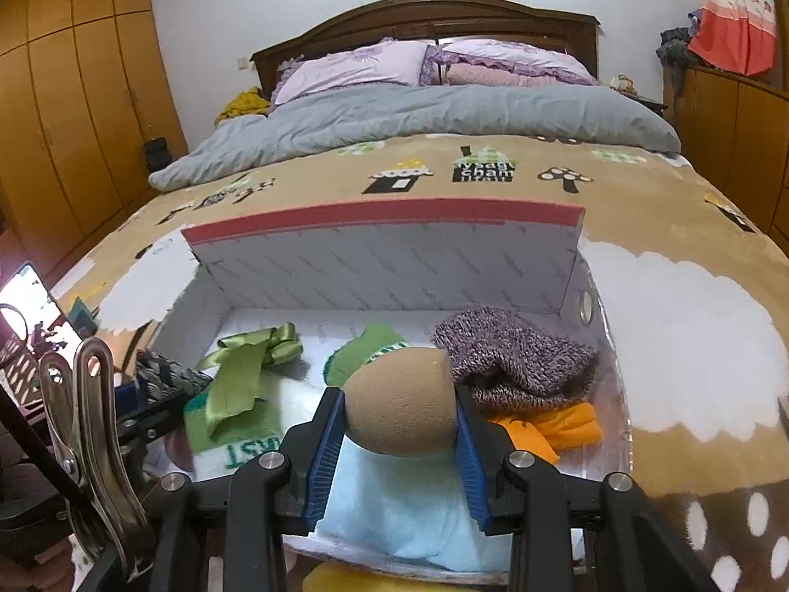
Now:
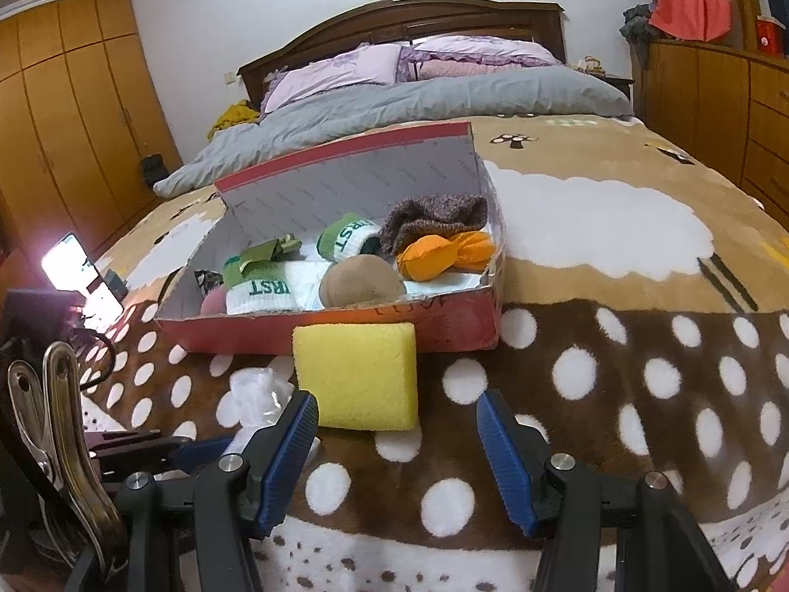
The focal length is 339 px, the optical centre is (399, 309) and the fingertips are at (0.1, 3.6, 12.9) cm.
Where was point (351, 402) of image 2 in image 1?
out of view
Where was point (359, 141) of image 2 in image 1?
[399, 205]
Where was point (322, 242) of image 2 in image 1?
[334, 370]
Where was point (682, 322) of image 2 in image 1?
[756, 501]
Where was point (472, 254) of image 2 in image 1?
[568, 440]
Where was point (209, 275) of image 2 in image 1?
[175, 378]
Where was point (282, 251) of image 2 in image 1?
[275, 361]
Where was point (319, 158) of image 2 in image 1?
[332, 221]
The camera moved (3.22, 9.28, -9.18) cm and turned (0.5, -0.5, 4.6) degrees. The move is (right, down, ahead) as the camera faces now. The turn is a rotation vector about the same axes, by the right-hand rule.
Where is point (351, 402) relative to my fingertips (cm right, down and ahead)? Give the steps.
Match in image 1: out of view, so can't triangulate
Depth by eye ≈ 16.6 cm
Right of the camera ≈ -2.4 cm
Down from the camera ≈ 4.7 cm
Offset = (right, down, depth) - fingertips = (-2.4, 4.7, 16.6) - (0.1, 3.6, 12.9) = (-2.5, 1.1, 3.7) cm
Between the fingers? no
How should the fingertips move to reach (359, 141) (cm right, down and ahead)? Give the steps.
Match in image 1: (399, 205)
Lens distortion: too large to triangulate
Depth by eye ≈ 26.8 cm
Right of the camera ≈ -3.5 cm
Down from the camera ≈ -14.7 cm
Offset = (right, down, depth) - fingertips = (-3.5, -14.7, 26.8) - (0.1, 3.6, 12.9) = (-3.6, -18.3, 13.9) cm
Between the fingers? no
